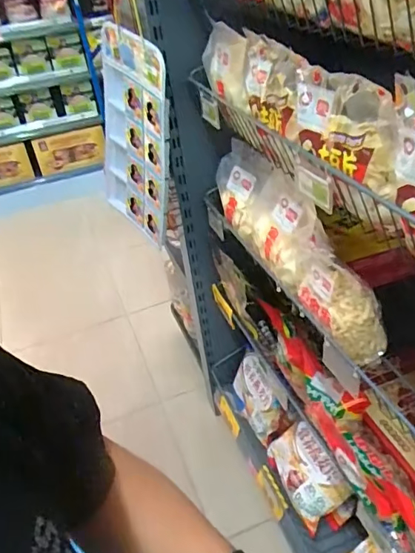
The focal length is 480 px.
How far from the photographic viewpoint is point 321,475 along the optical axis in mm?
1264

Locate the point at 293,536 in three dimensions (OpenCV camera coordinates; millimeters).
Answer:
(233, 707, 1306)

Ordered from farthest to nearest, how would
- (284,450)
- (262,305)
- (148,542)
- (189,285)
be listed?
1. (189,285)
2. (284,450)
3. (262,305)
4. (148,542)

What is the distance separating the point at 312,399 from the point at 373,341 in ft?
0.816

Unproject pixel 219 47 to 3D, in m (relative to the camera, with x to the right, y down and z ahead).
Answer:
(0.026, -0.493, 1.046)

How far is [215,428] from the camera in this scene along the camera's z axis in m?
1.802

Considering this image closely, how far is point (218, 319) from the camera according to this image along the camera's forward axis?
1.608m

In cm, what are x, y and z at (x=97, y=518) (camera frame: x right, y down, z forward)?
(-8.9, 19.6, 39.1)

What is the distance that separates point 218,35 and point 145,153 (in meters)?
0.429

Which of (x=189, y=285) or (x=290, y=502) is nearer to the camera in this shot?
(x=290, y=502)

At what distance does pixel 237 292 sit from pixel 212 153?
1.220 feet

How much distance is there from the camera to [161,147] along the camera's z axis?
4.234ft

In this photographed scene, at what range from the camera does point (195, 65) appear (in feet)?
4.111

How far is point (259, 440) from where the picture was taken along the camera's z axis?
149.4cm

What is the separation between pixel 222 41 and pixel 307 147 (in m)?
0.437

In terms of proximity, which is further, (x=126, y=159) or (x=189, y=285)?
(x=189, y=285)

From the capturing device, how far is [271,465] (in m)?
1.436

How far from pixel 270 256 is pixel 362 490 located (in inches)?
18.78

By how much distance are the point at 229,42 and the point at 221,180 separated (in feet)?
1.223

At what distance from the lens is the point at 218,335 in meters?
1.646

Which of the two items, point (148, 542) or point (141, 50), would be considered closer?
point (148, 542)

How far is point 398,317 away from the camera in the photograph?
3.769ft

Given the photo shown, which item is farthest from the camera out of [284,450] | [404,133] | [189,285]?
[189,285]
